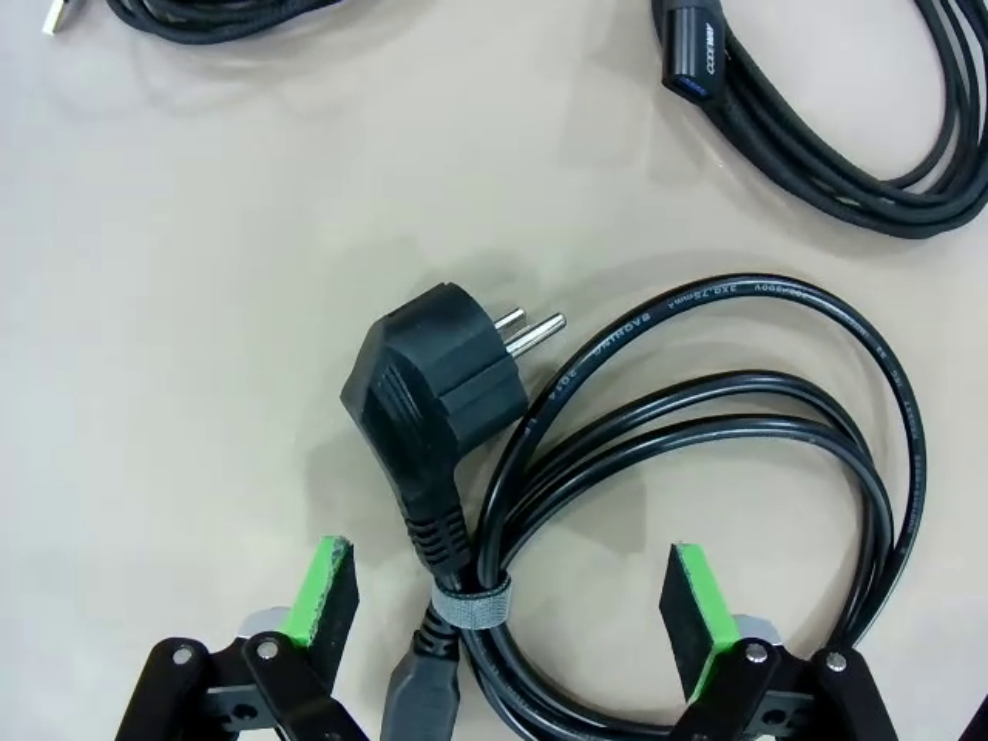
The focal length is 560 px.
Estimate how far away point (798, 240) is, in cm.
14.6
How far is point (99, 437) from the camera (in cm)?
15.2
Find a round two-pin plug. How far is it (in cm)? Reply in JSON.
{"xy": [440, 385], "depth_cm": 12.0}
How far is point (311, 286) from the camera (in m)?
0.146
